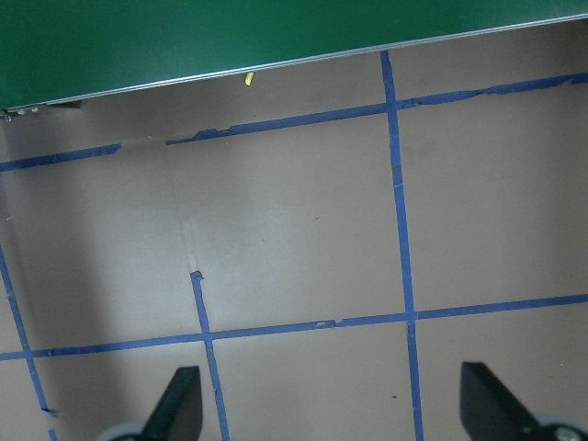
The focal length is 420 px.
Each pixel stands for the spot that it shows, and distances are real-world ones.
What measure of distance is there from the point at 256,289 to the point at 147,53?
10.97 inches

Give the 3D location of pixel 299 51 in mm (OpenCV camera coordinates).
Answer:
(1, -149, 377)

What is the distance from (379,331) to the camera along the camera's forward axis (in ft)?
1.664

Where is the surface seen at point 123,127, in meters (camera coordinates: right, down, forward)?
(-0.196, -0.104, 0.479)

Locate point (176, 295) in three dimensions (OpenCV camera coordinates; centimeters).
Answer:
(-14.7, 9.2, 51.6)

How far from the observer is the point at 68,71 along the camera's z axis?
395 mm

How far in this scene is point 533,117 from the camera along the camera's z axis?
0.446 m

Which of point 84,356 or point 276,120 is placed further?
point 84,356

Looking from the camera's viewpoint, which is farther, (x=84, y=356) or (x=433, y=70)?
(x=84, y=356)

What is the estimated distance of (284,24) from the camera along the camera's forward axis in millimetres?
374

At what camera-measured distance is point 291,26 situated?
373 mm

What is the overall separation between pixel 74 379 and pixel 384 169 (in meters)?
0.474

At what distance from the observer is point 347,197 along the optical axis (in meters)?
0.477

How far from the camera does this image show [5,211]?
50.9 cm

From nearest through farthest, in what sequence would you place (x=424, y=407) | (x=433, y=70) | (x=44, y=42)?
(x=44, y=42) → (x=433, y=70) → (x=424, y=407)

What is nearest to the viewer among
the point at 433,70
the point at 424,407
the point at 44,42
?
the point at 44,42

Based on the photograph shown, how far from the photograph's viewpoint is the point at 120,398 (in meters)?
0.551

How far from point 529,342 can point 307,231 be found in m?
0.292

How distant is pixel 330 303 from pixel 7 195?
405 mm

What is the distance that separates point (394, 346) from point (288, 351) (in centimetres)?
12.8

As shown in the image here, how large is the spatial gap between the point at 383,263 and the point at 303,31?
0.262 metres

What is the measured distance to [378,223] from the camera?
48.1 centimetres
